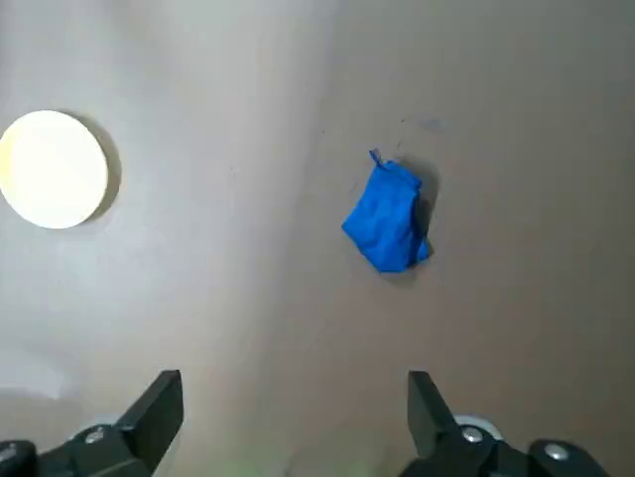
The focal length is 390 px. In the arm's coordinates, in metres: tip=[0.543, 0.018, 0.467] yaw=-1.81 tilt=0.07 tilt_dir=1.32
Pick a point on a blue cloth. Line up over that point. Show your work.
Blue cloth: pixel (382, 226)
Going straight down, the gripper lands at: (333, 241)
Offset right in the picture ~ 0.074 m
Offset up in the picture ~ 0.026 m
Picture right, in the arm's axes = (cos(yaw), sin(yaw)) = (cos(-1.81), sin(-1.81)) = (-0.237, -0.972)
Picture up, in the arm's axes = (-sin(yaw), cos(yaw)) = (0.972, -0.237)
Move = offset right * picture right + offset up * picture up = 0.074 * (-0.237, -0.972) + 0.026 * (0.972, -0.237) = (0.008, -0.078) m
Goal = tip + move = (0.543, 0.018) + (0.008, -0.078) = (0.551, -0.060) m
Distance to move = sqrt(0.008**2 + (-0.078)**2) = 0.078 m
Lined up to begin with (within 0.02 m)? 0.078 >= 0.02, so no
